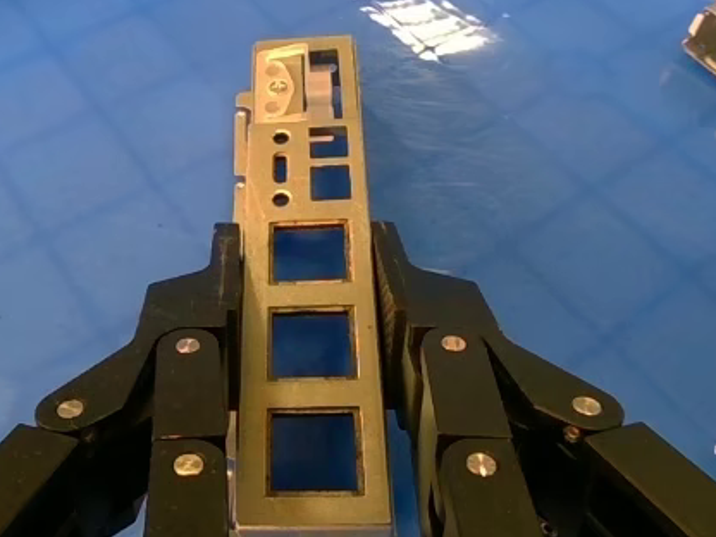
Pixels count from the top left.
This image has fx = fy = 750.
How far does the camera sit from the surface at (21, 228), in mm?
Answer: Maybe 215 millimeters.
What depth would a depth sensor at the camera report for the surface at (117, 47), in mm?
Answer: The depth is 257 millimeters.
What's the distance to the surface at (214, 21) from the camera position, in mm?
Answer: Estimated at 267 millimeters.
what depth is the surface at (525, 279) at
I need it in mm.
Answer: It's about 217 millimeters away.
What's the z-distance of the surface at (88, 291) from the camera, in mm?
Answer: 205 millimeters.
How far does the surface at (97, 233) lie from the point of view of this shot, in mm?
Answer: 216 millimeters or so.
